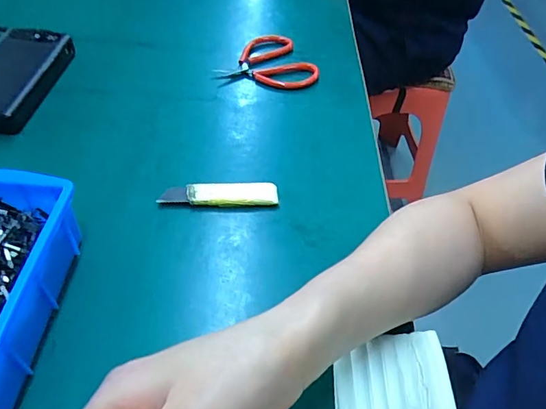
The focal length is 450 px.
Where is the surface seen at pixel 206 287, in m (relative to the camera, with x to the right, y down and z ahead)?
(-0.053, 0.066, 0.363)

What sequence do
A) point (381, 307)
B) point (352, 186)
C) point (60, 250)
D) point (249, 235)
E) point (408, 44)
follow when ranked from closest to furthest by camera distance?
point (381, 307), point (60, 250), point (249, 235), point (352, 186), point (408, 44)

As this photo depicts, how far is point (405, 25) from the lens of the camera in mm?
939

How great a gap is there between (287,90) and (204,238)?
0.778 ft

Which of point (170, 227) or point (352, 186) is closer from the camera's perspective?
point (170, 227)

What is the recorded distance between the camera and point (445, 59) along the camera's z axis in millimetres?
1055

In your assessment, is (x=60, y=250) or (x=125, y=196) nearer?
(x=60, y=250)

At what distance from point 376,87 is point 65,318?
936 millimetres

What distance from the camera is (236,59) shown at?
1.900ft

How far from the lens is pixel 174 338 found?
33.6 centimetres

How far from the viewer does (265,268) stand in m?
0.377

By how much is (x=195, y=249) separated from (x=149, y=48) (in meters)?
0.331

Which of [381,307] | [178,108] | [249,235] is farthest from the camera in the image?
[178,108]

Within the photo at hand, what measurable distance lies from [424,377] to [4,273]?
30.1cm

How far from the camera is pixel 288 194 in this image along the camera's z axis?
0.428 m

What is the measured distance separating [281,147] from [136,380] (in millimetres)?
306

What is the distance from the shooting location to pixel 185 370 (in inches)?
8.09

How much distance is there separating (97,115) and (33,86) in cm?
7.0

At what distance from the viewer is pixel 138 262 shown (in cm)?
37.6

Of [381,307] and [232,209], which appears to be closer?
[381,307]

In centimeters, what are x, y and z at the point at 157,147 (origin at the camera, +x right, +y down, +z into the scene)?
(-11.8, -5.9, 47.0)

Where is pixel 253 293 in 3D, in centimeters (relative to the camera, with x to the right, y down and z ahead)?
(-1.5, 7.1, 36.2)

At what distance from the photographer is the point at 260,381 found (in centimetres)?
20.6
